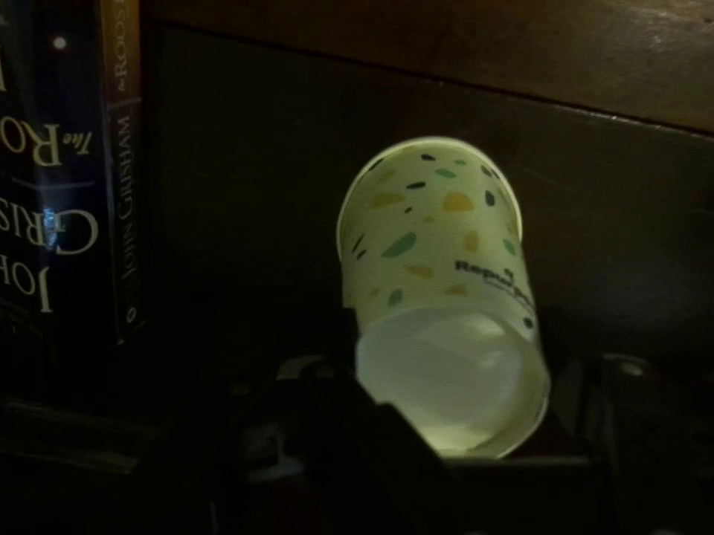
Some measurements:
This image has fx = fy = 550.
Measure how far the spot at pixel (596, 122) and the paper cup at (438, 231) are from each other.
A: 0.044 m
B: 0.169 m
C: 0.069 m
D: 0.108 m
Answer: D
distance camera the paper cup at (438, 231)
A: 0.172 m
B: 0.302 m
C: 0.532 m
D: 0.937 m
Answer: A
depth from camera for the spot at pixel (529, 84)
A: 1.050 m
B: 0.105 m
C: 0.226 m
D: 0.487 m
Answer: C
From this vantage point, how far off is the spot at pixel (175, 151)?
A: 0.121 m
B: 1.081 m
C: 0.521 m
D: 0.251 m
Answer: D
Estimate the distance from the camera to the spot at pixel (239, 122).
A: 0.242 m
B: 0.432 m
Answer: A
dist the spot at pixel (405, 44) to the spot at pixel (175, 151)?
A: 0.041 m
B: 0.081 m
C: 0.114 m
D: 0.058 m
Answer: C
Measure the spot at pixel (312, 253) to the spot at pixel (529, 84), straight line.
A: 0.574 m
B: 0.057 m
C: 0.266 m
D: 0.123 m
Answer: D
